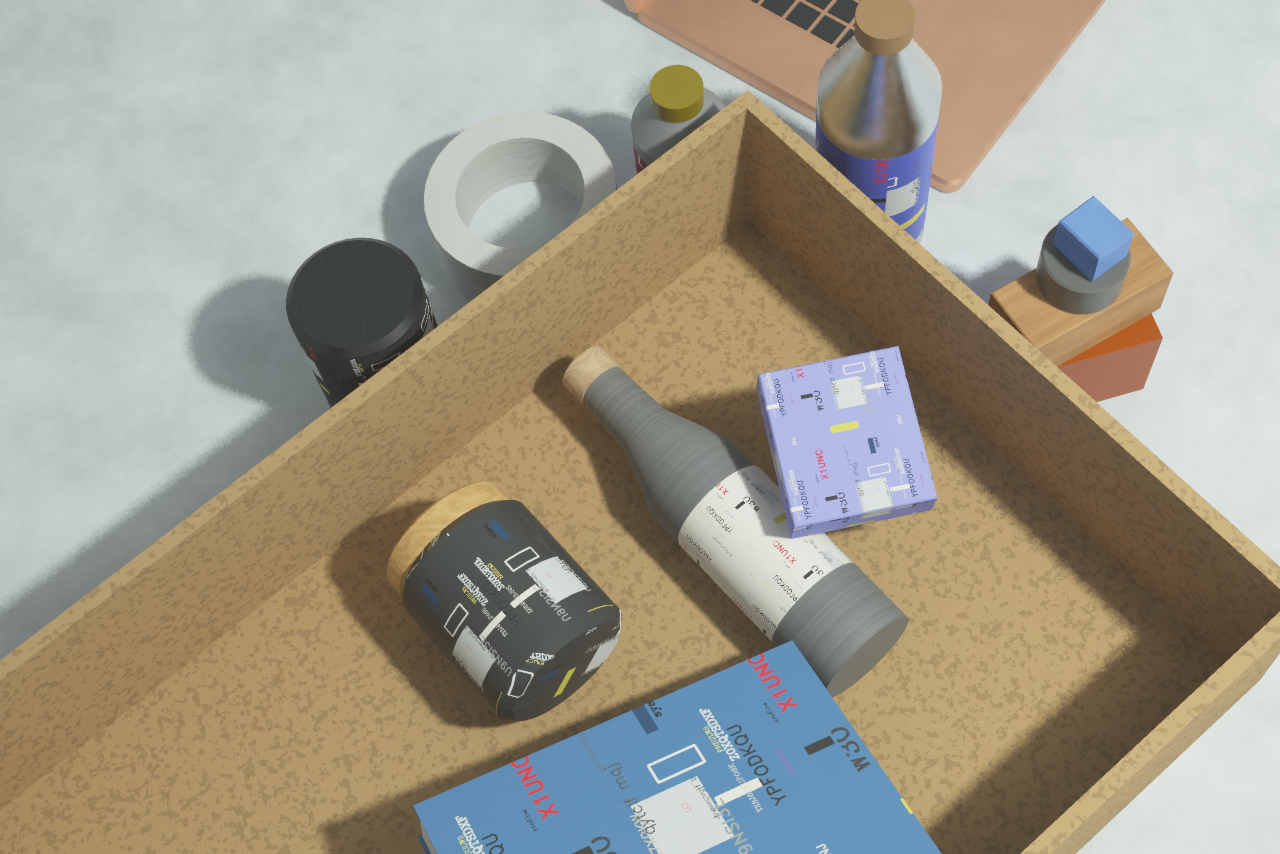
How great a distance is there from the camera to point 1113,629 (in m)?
1.01

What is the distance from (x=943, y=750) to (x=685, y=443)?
0.691 feet

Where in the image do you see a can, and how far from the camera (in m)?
(356, 311), 0.999 m

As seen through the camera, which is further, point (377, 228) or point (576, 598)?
point (377, 228)

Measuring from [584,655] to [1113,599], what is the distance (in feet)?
0.94

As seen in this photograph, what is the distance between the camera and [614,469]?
3.502 ft

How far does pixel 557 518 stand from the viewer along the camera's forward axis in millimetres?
1057

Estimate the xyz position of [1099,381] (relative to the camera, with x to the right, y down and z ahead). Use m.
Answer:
(0.254, -0.025, 1.043)

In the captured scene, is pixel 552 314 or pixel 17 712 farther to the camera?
pixel 552 314

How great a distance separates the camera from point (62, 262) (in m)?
1.16

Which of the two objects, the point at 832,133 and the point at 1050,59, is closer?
the point at 832,133

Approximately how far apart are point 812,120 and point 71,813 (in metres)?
0.59

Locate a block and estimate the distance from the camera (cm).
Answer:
(1093, 238), 94.1 cm

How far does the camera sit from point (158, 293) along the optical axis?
1141mm

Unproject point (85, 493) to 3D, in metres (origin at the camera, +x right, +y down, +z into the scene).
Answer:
(-0.320, 0.038, 1.087)

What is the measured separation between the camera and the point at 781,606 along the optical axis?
96.9 centimetres

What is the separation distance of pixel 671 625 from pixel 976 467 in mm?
193

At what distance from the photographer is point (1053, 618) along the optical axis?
3.320ft

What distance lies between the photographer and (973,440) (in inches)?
41.73
